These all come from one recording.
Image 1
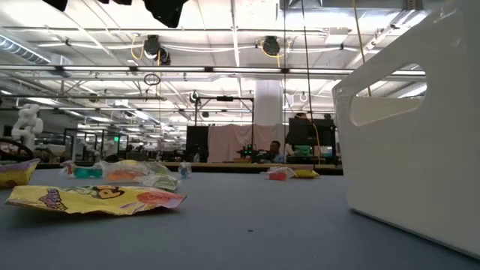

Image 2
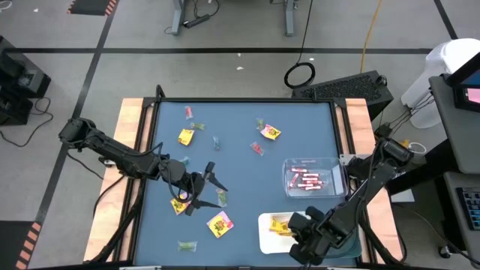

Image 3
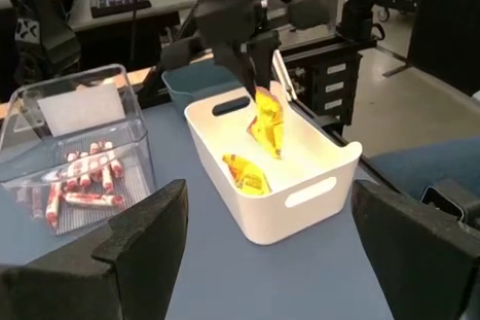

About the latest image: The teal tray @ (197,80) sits 59.0 centimetres from the camera.
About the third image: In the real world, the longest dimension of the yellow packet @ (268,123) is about 6.8 centimetres.
